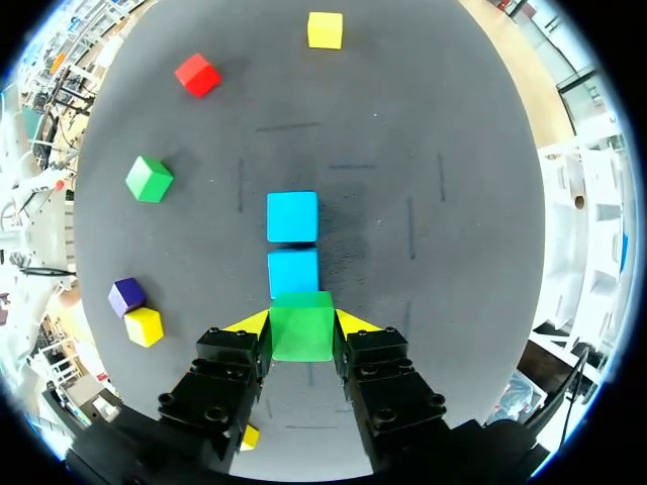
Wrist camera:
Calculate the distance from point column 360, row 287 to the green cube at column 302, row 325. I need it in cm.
Close to 7.4 centimetres.
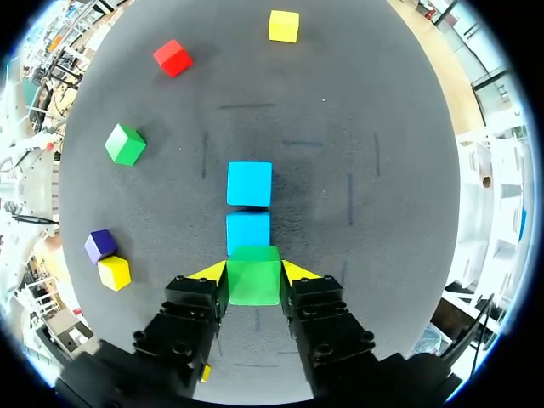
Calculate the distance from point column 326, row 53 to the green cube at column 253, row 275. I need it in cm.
Close to 22.2 centimetres.
